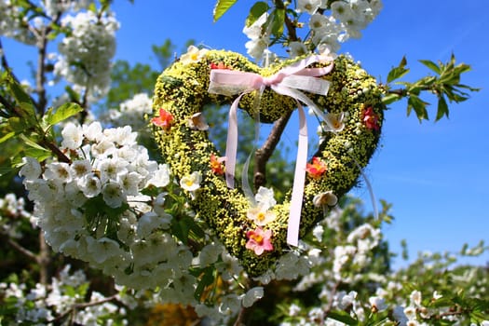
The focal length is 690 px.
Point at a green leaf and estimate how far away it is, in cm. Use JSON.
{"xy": [22, 101], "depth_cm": 77.1}
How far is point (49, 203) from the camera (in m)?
0.759
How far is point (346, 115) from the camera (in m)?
0.837
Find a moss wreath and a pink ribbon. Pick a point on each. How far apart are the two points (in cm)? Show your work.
Moss wreath: pixel (202, 153), depth ≈ 84.4 cm
Pink ribbon: pixel (287, 88), depth ≈ 84.6 cm
Gap in the image plane ≈ 13.0 cm
Depth gap = 84.6 - 84.4 = 0.2 cm
Straight-line distance = √(gap in the image plane² + depth gap²) = √(13.0² + 0.2²) = 13.0 cm
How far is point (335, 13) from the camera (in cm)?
97.8
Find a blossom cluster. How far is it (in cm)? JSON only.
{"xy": [128, 219], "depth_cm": 79.1}
